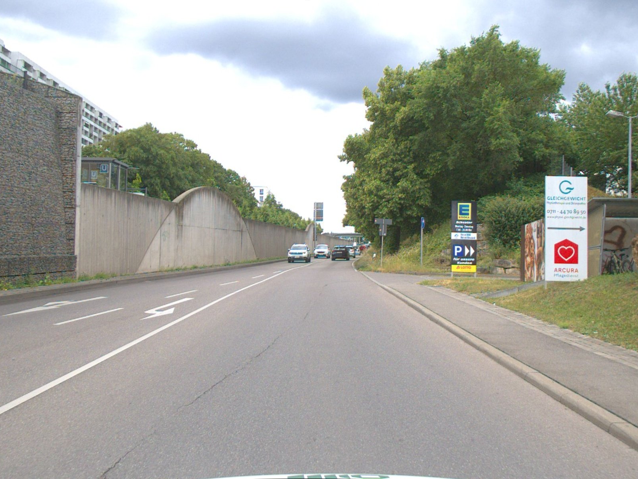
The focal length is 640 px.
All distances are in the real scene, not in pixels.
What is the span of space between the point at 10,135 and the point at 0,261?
3796 millimetres

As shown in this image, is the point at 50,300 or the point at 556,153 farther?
the point at 556,153

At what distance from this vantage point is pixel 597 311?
40.1 feet

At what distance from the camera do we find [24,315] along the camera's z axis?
13123mm

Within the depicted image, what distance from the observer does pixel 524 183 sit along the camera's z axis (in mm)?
42238

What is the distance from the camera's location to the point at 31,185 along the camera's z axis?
19598 millimetres

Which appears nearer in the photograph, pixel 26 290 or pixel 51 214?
pixel 26 290

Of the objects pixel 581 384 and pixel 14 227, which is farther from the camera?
pixel 14 227

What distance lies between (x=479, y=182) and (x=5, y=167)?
102ft

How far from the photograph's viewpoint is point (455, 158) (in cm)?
4063

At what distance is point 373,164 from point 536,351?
3601 cm

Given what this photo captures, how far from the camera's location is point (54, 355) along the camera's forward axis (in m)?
8.69

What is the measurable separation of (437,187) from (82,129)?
27.7 meters

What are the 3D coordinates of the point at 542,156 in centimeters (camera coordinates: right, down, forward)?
(1424, -505, 4128)

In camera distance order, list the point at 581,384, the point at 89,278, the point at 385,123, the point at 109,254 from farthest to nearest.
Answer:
1. the point at 385,123
2. the point at 109,254
3. the point at 89,278
4. the point at 581,384

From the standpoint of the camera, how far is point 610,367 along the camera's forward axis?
299 inches

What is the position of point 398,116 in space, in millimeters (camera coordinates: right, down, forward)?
(5333, -7856, 43232)

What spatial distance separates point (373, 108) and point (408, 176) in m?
5.58

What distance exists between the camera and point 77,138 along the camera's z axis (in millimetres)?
21717

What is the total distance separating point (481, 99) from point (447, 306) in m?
27.0

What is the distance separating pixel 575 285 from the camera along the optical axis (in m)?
15.1

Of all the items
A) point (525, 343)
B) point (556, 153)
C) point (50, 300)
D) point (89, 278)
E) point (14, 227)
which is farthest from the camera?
point (556, 153)

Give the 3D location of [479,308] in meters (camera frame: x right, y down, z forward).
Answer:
(3.50, 1.44, 14.13)
